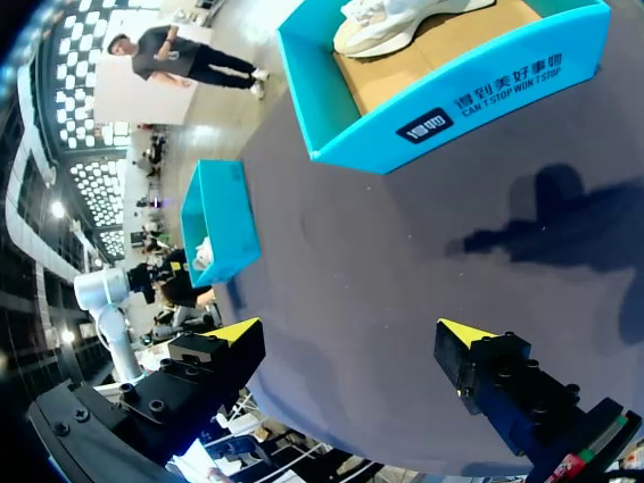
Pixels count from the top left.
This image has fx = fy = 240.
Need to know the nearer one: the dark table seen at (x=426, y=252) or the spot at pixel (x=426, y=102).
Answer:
the spot at pixel (x=426, y=102)
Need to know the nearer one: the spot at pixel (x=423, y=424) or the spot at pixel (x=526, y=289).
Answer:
the spot at pixel (x=526, y=289)
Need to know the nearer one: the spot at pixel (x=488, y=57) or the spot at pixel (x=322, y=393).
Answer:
the spot at pixel (x=488, y=57)
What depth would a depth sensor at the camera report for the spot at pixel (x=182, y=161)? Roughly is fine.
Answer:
184 in
